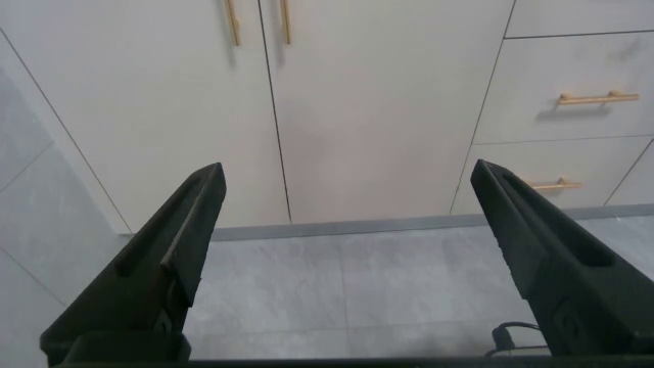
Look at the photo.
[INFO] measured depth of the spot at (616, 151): 771 millimeters
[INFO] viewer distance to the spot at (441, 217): 927 millimeters
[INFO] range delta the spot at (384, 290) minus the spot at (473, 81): 213 millimeters
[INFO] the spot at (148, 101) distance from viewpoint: 591 millimeters
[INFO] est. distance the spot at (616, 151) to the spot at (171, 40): 966 millimeters
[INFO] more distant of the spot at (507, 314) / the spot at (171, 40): the spot at (507, 314)
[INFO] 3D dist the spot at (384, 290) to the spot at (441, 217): 265 millimeters
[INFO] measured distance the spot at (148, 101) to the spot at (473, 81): 593 millimeters
